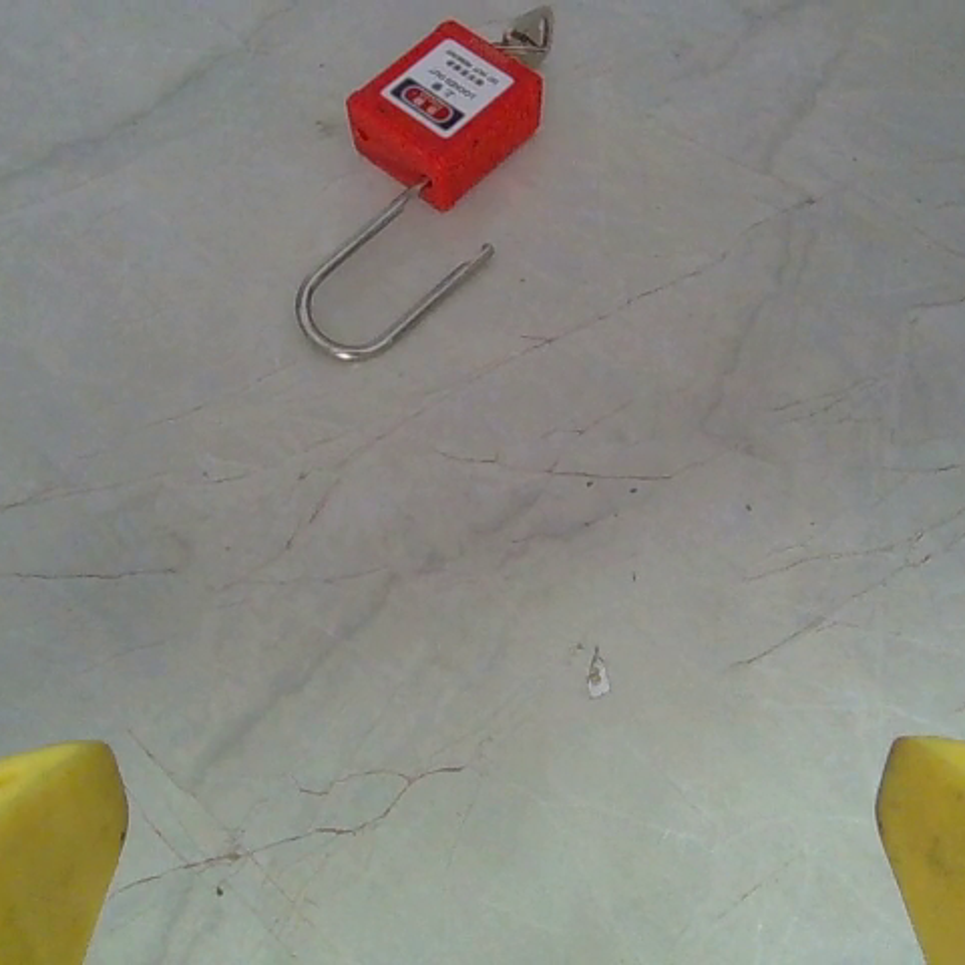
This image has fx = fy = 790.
To bring the tool in line with the red square padlock at column 445, row 111, nudge it left.
The approach-axis offset between the TCP and the red square padlock at column 445, row 111 is 18.1 cm.
